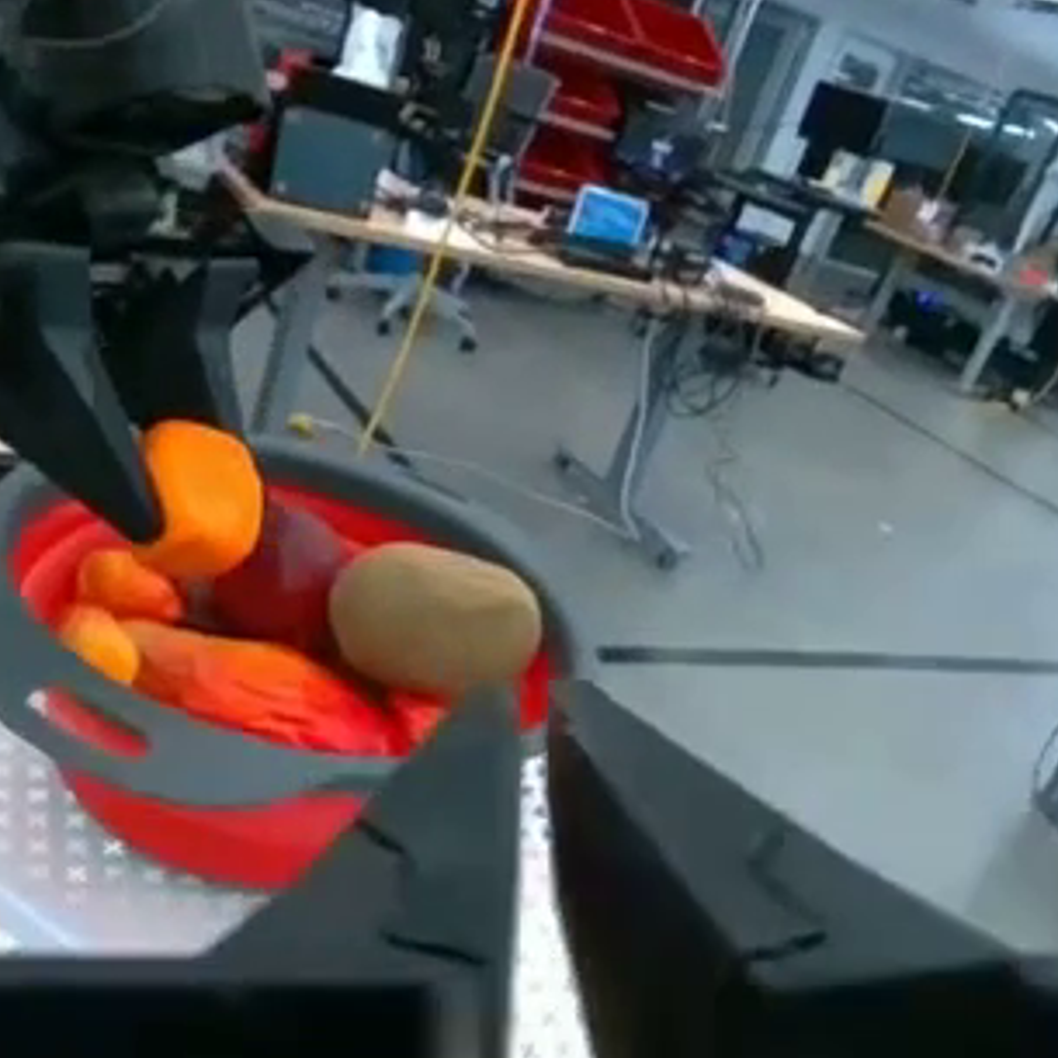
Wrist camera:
* **the brown oval fruit @ (435, 615) camera range:** 35.7 centimetres
* **longest side of the brown oval fruit @ (435, 615):** 7.0 centimetres
* **width of the brown oval fruit @ (435, 615) in scene:** 4.6 centimetres
